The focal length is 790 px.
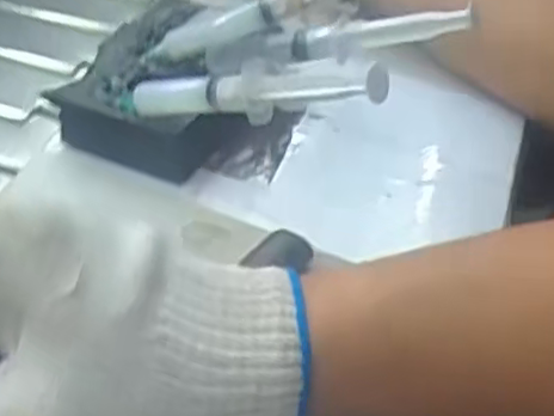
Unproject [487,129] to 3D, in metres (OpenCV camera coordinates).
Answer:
(0.127, -0.047, 0.474)

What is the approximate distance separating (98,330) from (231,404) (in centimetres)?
5.0

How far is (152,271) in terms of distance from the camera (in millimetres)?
260

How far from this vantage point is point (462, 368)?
0.912ft

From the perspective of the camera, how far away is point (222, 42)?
437 millimetres

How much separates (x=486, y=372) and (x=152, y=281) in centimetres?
12.2

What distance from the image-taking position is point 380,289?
26.6 cm

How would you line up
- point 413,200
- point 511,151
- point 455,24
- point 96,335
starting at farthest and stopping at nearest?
point 511,151, point 413,200, point 455,24, point 96,335

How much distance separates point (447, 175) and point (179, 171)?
0.147 m

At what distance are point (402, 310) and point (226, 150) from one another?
0.203 m

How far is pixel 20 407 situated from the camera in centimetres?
23.8

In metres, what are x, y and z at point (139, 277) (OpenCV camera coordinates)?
(-0.044, 0.023, 0.255)

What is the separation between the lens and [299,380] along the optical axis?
263 millimetres

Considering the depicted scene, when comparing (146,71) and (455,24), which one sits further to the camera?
(146,71)

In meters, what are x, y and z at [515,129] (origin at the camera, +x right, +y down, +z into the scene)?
(0.147, -0.048, 0.483)

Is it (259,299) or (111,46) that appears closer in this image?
(259,299)

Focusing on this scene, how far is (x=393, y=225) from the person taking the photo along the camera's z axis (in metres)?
0.415

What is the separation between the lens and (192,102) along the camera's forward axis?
384 mm

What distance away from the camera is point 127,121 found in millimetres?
409

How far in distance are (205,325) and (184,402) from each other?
0.025 metres

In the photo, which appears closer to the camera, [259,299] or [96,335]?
[96,335]

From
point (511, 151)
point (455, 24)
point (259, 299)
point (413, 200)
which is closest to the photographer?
point (259, 299)

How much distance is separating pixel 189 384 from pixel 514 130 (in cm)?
30.9
